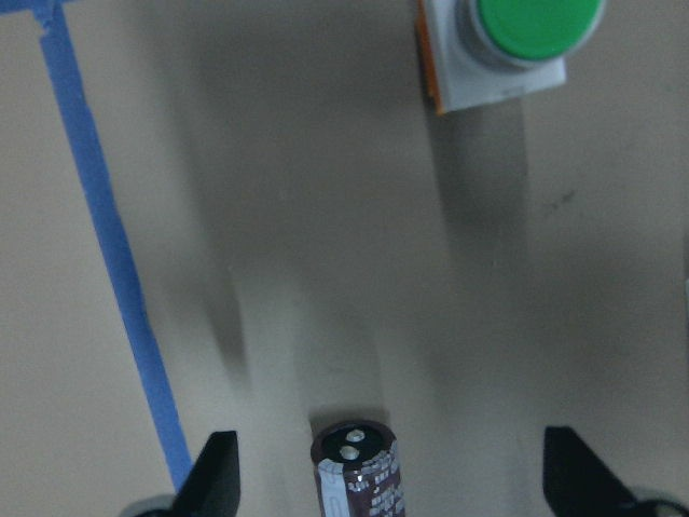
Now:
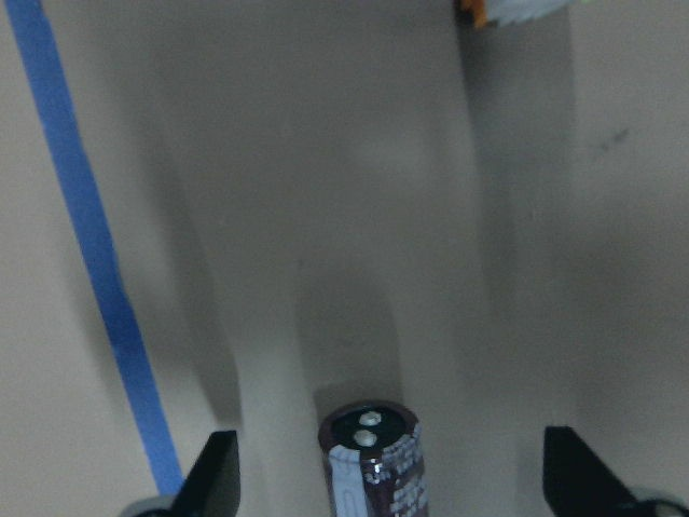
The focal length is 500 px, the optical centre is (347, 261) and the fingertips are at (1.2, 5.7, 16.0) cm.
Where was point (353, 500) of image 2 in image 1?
[338, 505]
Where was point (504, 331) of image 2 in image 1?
[475, 360]
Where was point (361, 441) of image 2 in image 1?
[346, 456]
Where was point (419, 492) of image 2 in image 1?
[396, 499]
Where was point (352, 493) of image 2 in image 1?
[337, 499]
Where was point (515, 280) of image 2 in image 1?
[481, 316]
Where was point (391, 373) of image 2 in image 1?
[374, 397]
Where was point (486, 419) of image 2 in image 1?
[459, 435]
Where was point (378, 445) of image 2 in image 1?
[360, 459]
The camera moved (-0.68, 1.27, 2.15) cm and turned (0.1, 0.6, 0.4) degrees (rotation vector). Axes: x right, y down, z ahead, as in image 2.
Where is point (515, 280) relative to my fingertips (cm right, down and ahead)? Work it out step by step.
In image 1: (481, 316)
Lens distortion: small
Corrected for the turn = (481, 316) rotated by (-0.1, -0.6, -0.4) degrees = (476, 316)
Disparity in x = 476 − 515 = -39 px
Pixels from centre = 476 − 347 = 129 px
Depth = (focal length × move right − pixels from centre × move ahead) ÷ disparity = (500 × (-0.68) − 129 × 2.15) ÷ (-39) = (-340 − 277.35) ÷ (-39) = -617.35 ÷ (-39) = 15.8 cm
Right of the camera = (x − centre x) × depth ÷ focal length = (515 − 347) × 15.8 ÷ 500 = 5.3 cm
Down from the camera = (y − centre y) × depth ÷ focal length = (280 − 261) × 15.8 ÷ 500 = 0.6 cm
Offset = (right, down, depth) − fingertips = (5.3, 0.6, 15.8) − (1.2, 5.7, 16.0) = (4.1, -5.1, -0.2) cm
If I closed now, would that point be between the fingertips? no
